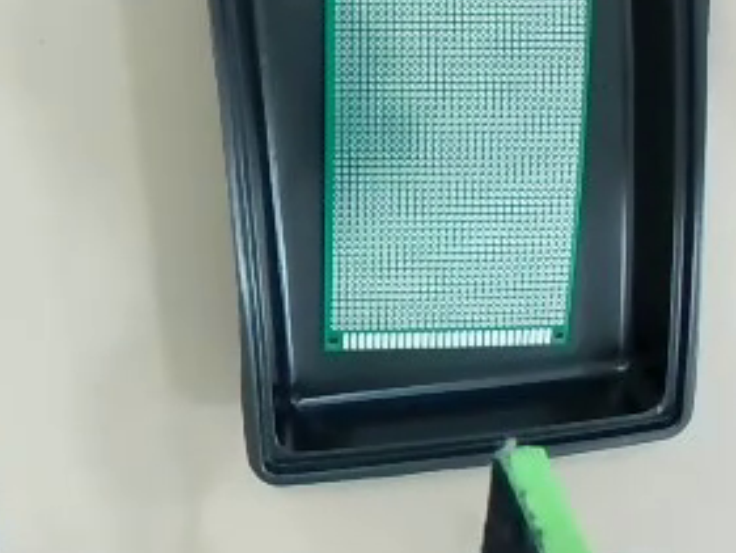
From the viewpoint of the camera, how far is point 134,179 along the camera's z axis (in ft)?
0.906

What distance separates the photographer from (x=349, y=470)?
0.283m

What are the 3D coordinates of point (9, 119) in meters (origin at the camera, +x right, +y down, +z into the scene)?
(-0.107, -0.046, 0.265)

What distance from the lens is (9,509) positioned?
0.314 metres

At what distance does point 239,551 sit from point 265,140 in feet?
0.495

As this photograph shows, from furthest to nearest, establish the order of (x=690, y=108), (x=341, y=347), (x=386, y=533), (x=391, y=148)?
(x=386, y=533), (x=341, y=347), (x=391, y=148), (x=690, y=108)

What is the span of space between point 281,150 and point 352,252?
0.039 meters

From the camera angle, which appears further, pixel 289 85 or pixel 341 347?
pixel 341 347

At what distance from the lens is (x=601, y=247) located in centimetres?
29.7

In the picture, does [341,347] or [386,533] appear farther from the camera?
[386,533]

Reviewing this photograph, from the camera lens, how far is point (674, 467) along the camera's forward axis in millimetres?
333

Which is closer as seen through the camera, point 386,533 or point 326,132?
point 326,132

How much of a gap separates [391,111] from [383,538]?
0.500 ft

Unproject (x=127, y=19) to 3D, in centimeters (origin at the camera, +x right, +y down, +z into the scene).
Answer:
(-6.9, -7.4, 25.9)

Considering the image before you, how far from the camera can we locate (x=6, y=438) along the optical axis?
0.996 feet

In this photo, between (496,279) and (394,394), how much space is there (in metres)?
0.050

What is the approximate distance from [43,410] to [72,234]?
6.4 centimetres

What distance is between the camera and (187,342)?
0.973 ft

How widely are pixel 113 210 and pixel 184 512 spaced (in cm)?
11.1

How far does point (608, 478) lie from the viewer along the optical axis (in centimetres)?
33.1

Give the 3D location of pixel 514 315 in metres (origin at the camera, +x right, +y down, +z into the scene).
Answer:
(0.047, 0.013, 0.303)

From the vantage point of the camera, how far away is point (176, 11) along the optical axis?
26.0 centimetres

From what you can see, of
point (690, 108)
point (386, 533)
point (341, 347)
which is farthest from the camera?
point (386, 533)
